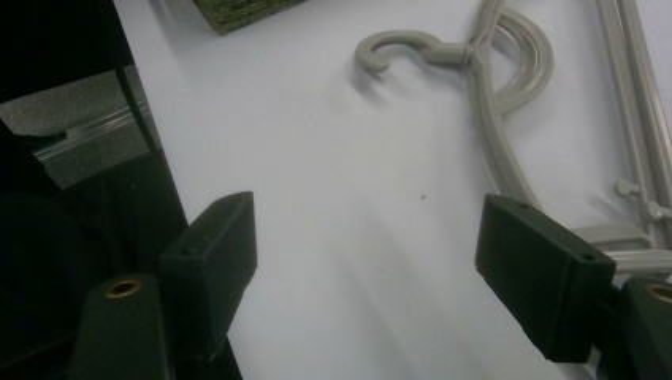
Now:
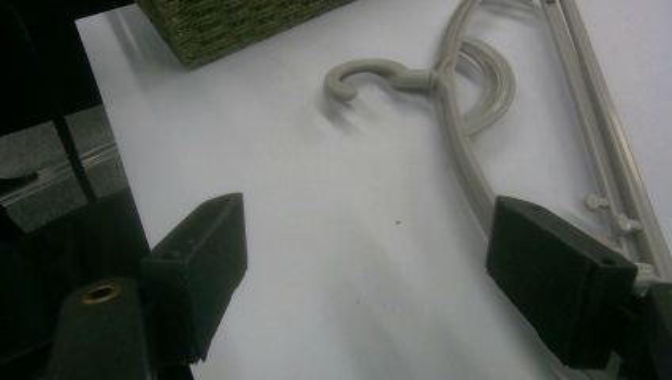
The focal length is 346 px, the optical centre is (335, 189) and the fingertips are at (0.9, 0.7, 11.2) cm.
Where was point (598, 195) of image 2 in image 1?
[630, 180]
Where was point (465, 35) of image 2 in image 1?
[504, 8]
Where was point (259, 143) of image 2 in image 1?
[288, 112]
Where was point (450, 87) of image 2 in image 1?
[485, 63]
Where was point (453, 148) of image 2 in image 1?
[484, 127]
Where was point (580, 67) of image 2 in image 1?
[625, 45]
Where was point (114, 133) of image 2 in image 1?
[147, 96]
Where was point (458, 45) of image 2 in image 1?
[496, 18]
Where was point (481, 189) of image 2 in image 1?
[510, 171]
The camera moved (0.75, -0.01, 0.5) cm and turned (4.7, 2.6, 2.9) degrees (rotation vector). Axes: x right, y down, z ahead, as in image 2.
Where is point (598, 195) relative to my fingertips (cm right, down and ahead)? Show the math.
Match in image 1: (630, 180)
Lens distortion: small
Corrected for the turn = (630, 180) rotated by (-4.7, -2.6, -2.9) degrees = (604, 194)
Shift in x = 604 − 598 = 6 px, too small to triangulate
Depth by eye ≈ 20.4 cm
Right of the camera ≈ 15.7 cm
Down from the camera ≈ 0.3 cm
From the fingertips = (right, down, depth) − fingertips = (15.7, 0.3, 20.4) − (0.9, 0.7, 11.2) = (14.8, -0.4, 9.2) cm
If I closed now, would that point be between the fingertips? no
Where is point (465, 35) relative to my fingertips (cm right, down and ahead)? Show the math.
Match in image 1: (504, 8)
Lens distortion: small
Corrected for the turn = (504, 8) rotated by (-4.7, -2.6, -2.9) degrees = (471, 39)
Shift in x = 471 − 465 = 6 px, too small to triangulate
Depth by eye ≈ 30.3 cm
Right of the camera ≈ 11.5 cm
Down from the camera ≈ -13.6 cm
From the fingertips = (right, down, depth) − fingertips = (11.5, -13.6, 30.3) − (0.9, 0.7, 11.2) = (10.6, -14.3, 19.1) cm
If I closed now, would that point be between the fingertips? no
